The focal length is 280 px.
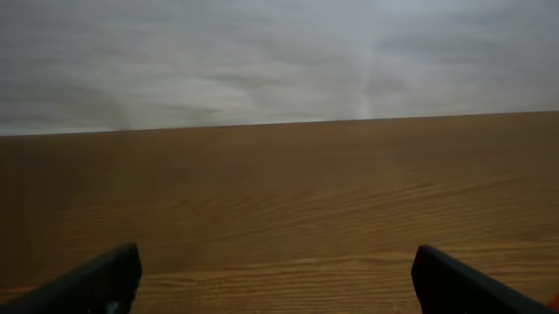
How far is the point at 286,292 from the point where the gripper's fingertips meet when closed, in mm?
203

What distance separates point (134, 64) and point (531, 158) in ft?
2.49

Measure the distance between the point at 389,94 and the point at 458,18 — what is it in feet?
0.63

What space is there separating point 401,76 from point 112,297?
2.183 feet

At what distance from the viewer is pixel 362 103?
2.105 ft

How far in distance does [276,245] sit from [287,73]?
38.9 centimetres

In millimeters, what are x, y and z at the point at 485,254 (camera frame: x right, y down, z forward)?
(235, 107, 311)

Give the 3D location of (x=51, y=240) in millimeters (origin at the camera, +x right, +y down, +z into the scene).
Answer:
(-269, 100, 341)

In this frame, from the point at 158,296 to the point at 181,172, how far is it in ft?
0.75

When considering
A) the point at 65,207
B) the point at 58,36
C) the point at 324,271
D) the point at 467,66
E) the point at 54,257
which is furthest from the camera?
the point at 467,66

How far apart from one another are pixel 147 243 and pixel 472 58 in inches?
28.35

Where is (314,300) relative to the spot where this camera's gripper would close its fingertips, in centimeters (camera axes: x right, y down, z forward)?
(3.9, 10.0, 17.1)

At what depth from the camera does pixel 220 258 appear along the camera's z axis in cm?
31.3

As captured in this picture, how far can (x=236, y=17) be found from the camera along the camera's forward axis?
537 mm

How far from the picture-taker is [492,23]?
1.901 ft

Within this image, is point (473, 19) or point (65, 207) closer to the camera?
point (65, 207)

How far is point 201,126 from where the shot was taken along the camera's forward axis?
63.8 cm

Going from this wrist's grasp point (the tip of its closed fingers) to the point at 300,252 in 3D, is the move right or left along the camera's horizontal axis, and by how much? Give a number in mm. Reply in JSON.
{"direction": "right", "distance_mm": 30}

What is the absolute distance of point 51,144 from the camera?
570 mm

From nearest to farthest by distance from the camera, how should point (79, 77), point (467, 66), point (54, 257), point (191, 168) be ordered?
point (54, 257) < point (191, 168) < point (79, 77) < point (467, 66)

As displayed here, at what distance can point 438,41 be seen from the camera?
589 millimetres

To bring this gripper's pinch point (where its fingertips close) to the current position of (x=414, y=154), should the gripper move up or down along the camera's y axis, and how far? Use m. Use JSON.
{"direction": "up", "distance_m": 0.041}

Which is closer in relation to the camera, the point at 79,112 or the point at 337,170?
the point at 337,170

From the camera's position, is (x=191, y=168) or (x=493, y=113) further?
(x=493, y=113)

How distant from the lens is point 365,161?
1.618ft

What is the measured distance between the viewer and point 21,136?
60.2 centimetres

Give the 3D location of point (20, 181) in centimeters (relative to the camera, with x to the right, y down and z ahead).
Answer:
(-40.8, 3.9, 45.3)
